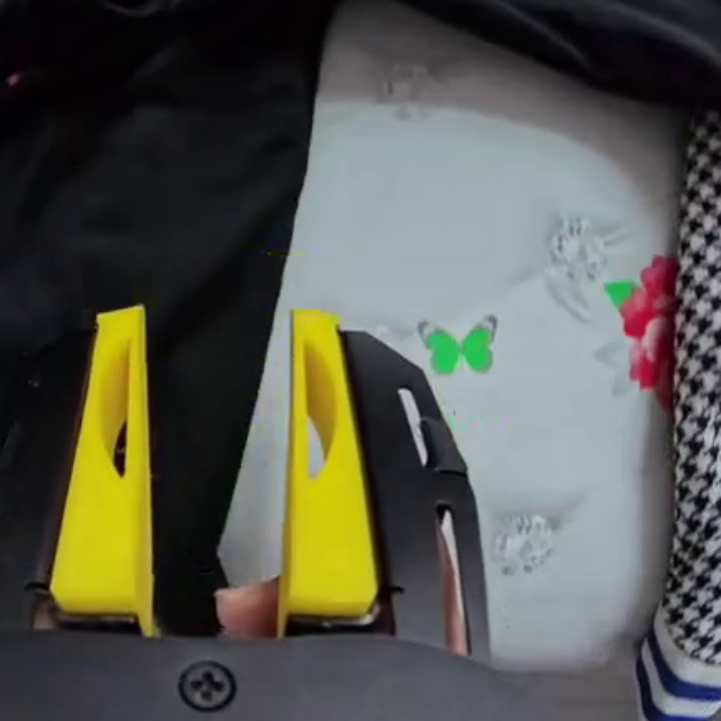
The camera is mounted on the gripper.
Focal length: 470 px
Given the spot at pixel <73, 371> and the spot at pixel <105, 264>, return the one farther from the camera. The spot at pixel <105, 264>.
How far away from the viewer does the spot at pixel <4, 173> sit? Around 7.2 in.
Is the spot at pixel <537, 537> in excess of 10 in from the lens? No.
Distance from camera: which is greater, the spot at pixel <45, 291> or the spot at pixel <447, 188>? The spot at pixel <447, 188>.
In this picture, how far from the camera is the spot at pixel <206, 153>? Around 7.6 in.
